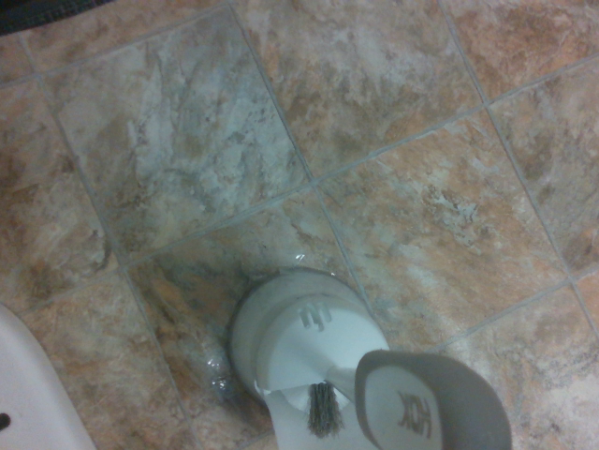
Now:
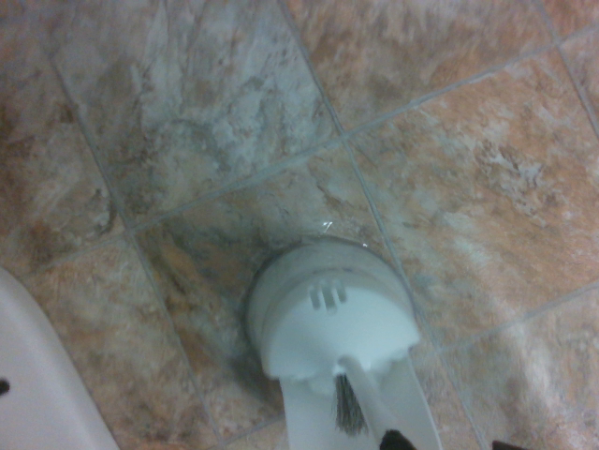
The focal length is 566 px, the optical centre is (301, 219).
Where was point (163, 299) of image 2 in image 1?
[153, 329]
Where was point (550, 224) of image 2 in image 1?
[485, 253]
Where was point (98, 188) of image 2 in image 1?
[95, 230]
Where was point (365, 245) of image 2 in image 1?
[333, 274]
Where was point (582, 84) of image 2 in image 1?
[507, 139]
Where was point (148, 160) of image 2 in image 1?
[141, 204]
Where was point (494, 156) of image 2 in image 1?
[438, 197]
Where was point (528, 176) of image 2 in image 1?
[465, 214]
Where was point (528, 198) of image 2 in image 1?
[466, 231]
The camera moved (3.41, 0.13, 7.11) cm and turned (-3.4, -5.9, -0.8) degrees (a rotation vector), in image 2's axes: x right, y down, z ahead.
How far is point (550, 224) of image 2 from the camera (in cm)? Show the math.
In image 1: (485, 253)
Lens distortion: small
Without the rotation = (485, 253) rotated by (3.4, 5.9, 0.8) degrees = (551, 223)
Parallax in x = 551 - 550 = 1 px, too small to triangulate
Estimated depth: about 47.3 cm
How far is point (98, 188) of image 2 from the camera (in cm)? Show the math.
In image 1: (95, 230)
Lens distortion: small
Without the rotation = (95, 230) rotated by (3.4, 5.9, 0.8) degrees = (159, 194)
Parallax in x = 159 - 98 = 61 px
Pixels from centre = 159 - 301 = -142 px
Depth = (focal length * move right - pixels from centre * move ahead) / parallax = (566 * 3.41 - (-142) * 7.11) / 61 = (1930.06 - (-1009.62)) / 61 = 2939.68 / 61 = 48.2 cm
